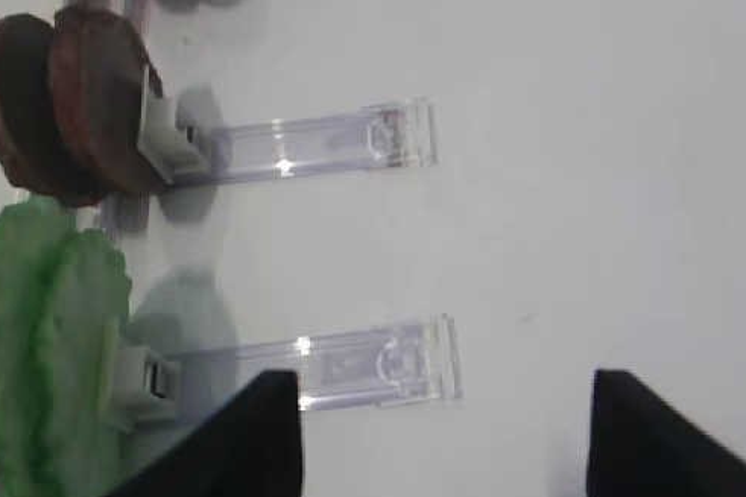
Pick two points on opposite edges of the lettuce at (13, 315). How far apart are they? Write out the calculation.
Actual span ≈ 9.7 cm
Edges: (4, 496), (20, 204)
Span in the image = sqrt((20 - 4)^2 + (496 - 204)^2) = 292 px
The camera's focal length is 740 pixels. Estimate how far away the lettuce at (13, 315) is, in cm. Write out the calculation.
Distance from the camera = focal length * actual span / span in the image = 740 * 9.7 / 292 = 24.6 cm
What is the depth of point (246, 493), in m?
0.093
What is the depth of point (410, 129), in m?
0.391
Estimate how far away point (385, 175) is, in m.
0.380
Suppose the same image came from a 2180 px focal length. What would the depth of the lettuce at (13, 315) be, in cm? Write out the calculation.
Distance from the camera = focal length * actual span / span in the image = 2180 * 9.7 / 292 = 72.4 cm
